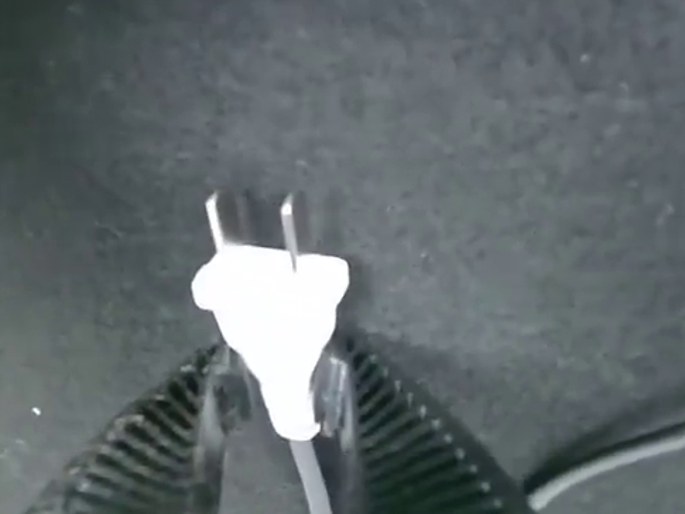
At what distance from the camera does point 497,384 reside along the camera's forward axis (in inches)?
4.88

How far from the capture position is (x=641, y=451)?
0.128 meters

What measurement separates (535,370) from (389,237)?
39mm

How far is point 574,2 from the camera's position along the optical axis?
8.8 cm

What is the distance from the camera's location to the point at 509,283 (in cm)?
11.2

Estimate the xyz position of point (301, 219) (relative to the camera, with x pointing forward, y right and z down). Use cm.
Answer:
(10.8, -0.7, -0.6)

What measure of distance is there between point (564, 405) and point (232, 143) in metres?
0.079

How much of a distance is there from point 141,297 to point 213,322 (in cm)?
1.5

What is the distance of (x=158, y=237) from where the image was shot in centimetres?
11.4

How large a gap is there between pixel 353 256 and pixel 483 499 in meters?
0.044

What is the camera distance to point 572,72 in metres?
0.093

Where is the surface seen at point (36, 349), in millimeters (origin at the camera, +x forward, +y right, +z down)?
(130, -63, 19)

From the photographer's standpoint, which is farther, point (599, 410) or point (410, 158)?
point (599, 410)

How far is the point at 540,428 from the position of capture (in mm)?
129

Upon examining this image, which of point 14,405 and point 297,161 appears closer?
point 297,161

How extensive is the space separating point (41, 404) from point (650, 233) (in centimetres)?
12.5

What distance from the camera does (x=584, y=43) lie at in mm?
91

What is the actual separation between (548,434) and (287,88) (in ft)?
0.276

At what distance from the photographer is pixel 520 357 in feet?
0.394

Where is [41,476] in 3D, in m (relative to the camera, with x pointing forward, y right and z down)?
(0.151, -0.072, 0.053)
